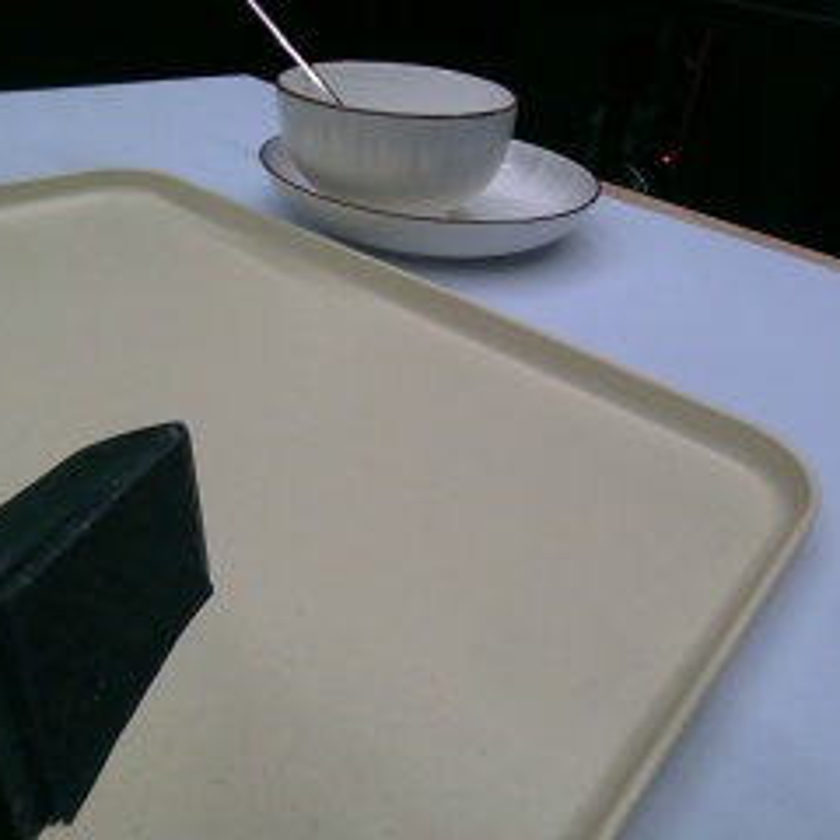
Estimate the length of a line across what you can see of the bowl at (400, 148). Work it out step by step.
True size ~ 10.4 cm
Edges: (285, 138), (509, 138)
Apparent size = 509 - 285 = 224 px
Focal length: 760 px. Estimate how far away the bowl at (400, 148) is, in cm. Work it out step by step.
Distance from the camera = focal length * true size / apparent size = 760 * 10.4 / 224 = 35.3 cm
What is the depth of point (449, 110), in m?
0.402
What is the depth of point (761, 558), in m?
0.214
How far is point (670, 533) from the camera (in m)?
0.221
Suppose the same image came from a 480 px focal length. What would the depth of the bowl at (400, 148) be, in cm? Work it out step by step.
Distance from the camera = focal length * true size / apparent size = 480 * 10.4 / 224 = 22.3 cm
